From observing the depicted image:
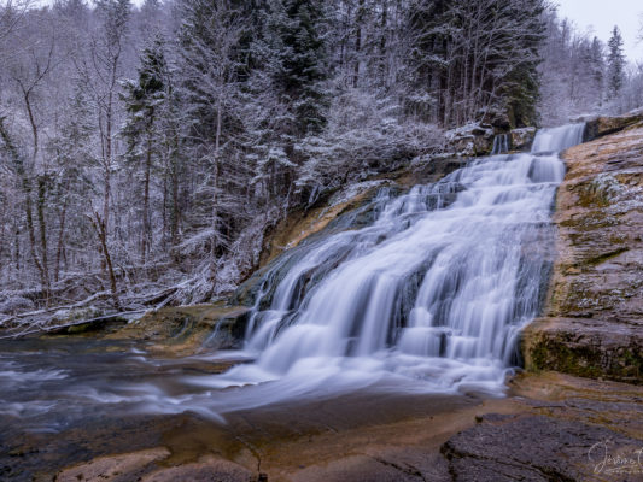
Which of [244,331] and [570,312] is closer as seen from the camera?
[570,312]

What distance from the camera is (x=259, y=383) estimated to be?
4.79 m

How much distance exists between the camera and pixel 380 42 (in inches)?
747

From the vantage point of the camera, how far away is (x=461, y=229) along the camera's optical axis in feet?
22.6

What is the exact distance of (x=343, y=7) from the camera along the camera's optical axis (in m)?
19.7

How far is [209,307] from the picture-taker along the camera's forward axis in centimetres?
873

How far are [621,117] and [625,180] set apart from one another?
768 cm

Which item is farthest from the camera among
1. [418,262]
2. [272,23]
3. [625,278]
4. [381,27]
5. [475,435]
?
[381,27]

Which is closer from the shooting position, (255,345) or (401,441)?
(401,441)

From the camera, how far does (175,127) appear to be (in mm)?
14982

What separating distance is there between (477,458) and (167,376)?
4.18 m

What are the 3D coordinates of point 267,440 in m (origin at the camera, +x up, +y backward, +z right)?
(-1.50, -2.79, -0.41)

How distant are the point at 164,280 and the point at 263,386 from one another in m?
9.46

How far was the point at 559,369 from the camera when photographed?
365 cm

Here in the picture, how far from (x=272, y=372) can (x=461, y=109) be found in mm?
16624

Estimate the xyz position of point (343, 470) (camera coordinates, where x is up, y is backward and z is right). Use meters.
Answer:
(-1.36, -2.20, 0.13)

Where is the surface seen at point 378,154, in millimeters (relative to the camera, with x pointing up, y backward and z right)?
(2997, -12904, 1970)

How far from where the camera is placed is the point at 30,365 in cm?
591

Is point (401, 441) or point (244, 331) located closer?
point (401, 441)

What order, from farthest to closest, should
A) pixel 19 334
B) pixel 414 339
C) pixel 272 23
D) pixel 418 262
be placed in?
pixel 272 23
pixel 19 334
pixel 418 262
pixel 414 339

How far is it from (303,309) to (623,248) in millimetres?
4706

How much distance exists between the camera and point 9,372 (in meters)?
5.43

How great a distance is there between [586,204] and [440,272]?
2.71 meters
